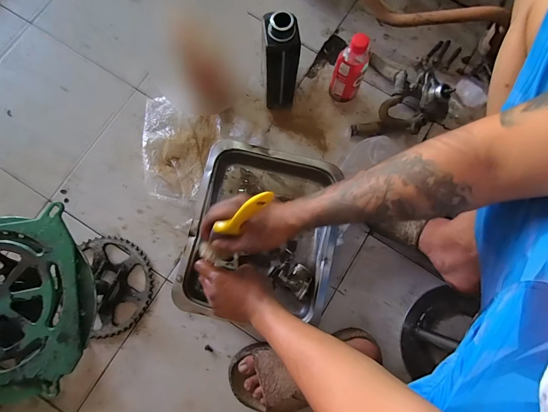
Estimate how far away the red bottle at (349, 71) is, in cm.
61.8
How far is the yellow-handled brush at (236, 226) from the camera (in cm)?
41.7
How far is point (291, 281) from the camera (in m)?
0.558
